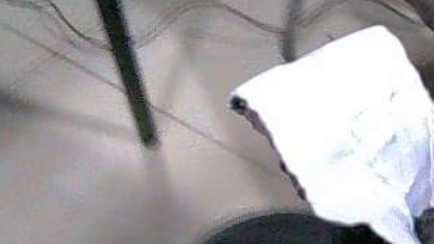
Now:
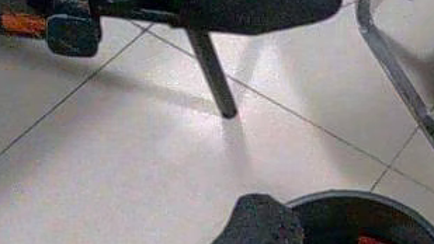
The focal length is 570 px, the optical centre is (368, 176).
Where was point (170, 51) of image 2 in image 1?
[86, 77]
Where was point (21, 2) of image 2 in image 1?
moved
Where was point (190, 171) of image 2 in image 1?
[106, 200]
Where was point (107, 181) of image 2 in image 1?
[10, 210]
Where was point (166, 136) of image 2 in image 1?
[79, 163]
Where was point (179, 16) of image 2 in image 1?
moved
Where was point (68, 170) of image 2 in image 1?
out of view
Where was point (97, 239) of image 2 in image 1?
out of view
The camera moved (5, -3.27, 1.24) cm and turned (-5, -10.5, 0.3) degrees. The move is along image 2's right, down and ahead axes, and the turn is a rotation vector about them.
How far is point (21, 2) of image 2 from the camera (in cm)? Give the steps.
In image 1: it moved, so can't triangulate
Estimated depth ≈ 15.1 cm
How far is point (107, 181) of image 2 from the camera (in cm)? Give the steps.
In image 1: (10, 210)
Lens distortion: small
Corrected for the turn = (10, 210) rotated by (5, 10.5, -0.3) degrees = (142, 161)
Shift in x = 142 − 107 = 35 px
Pixels from centre = 142 − 368 = -226 px
Depth = (focal length × move right − pixels from centre × move ahead) ÷ shift = (570 × 5 − (-226) × 1.24) ÷ 35 = (2850 − (-280.24)) ÷ 35 = 3130.24 ÷ 35 = 89.4 cm
